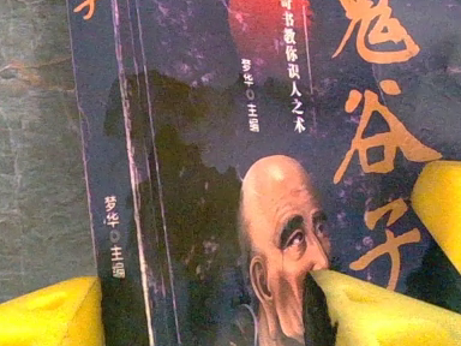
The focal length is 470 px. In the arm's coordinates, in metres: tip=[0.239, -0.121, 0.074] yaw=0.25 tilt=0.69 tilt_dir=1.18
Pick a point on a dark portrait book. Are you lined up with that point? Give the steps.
Dark portrait book: pixel (268, 28)
Going straight down, the gripper lands at: (195, 288)
Gap right in the picture ~ 0.033 m
Gap up in the picture ~ 0.066 m
Picture right, in the arm's axes = (cos(yaw), sin(yaw)) = (cos(0.25), sin(0.25)) = (0.969, 0.247)
Picture up, in the arm's axes = (-sin(yaw), cos(yaw)) = (-0.247, 0.969)
Move = gap right * picture right + gap up * picture up = 0.033 * (0.969, 0.247) + 0.066 * (-0.247, 0.969) = (0.016, 0.072) m
Target = tip + move = (0.239, -0.121) + (0.016, 0.072) = (0.255, -0.049) m
Length of the move = sqrt(0.016**2 + 0.072**2) = 0.074 m
Lined up (within 0.02 m)? 0.074 >= 0.02, so no
